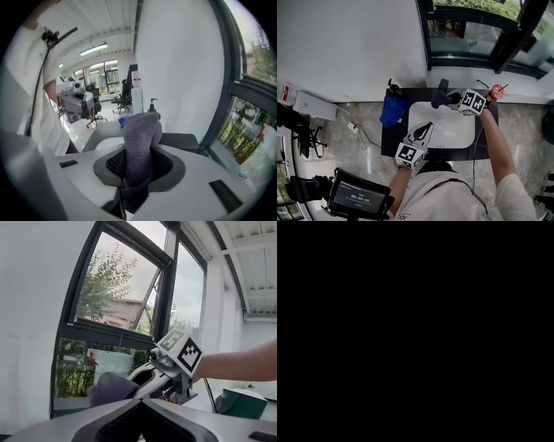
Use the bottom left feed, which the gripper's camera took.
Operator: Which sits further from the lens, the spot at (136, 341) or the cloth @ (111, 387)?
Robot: Out of the cloth @ (111, 387) and the spot at (136, 341), the one further from the camera is the spot at (136, 341).
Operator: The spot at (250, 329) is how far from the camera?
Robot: The distance between the lens and the spot at (250, 329) is 329.7 centimetres.
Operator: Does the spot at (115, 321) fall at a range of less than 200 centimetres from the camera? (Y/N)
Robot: Y
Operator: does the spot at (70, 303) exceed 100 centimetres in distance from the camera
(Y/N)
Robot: N
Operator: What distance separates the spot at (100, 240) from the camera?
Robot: The depth of the spot at (100, 240) is 77.2 centimetres.
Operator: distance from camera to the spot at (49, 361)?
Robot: As far as I can tell, the spot at (49, 361) is 34.5 centimetres from the camera.
